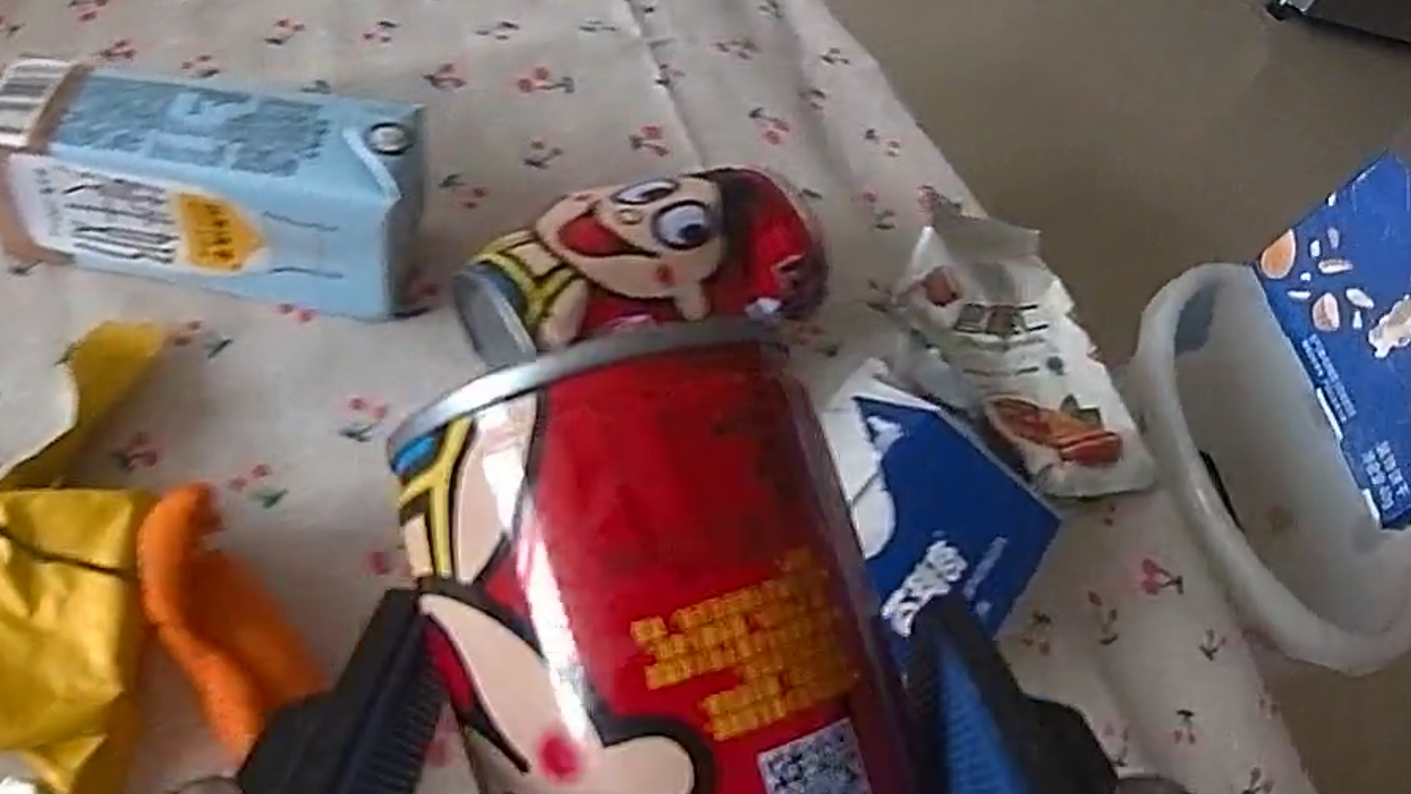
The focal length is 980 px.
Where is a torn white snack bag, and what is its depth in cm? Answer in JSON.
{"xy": [1013, 358], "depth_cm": 30.0}
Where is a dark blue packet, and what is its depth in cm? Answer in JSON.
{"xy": [953, 516], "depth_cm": 23.4}
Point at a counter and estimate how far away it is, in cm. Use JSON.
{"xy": [649, 7], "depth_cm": 34.2}
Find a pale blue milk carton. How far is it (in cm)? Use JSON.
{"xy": [208, 182], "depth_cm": 20.5}
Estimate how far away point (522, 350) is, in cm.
20.3
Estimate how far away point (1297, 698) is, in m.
0.641
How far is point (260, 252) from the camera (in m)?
0.224
